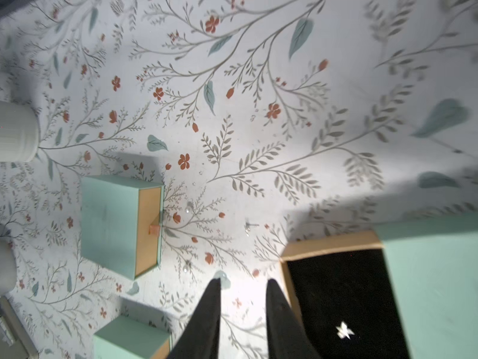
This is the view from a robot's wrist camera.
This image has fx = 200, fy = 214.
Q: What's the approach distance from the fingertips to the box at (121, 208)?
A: about 106 mm
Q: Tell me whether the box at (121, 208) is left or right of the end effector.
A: left
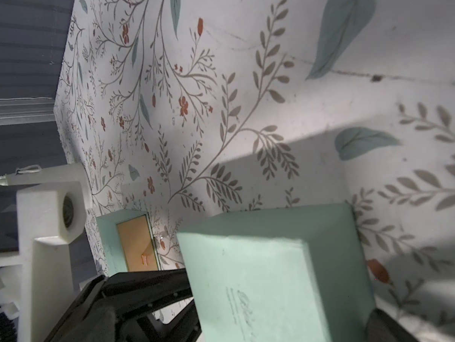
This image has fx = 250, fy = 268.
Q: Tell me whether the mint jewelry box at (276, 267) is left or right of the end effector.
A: right
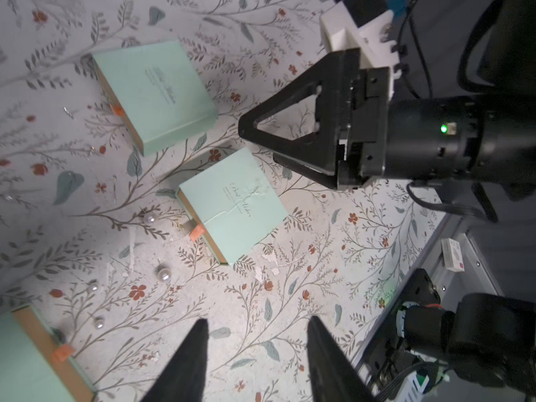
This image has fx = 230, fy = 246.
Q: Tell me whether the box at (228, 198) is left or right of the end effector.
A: left
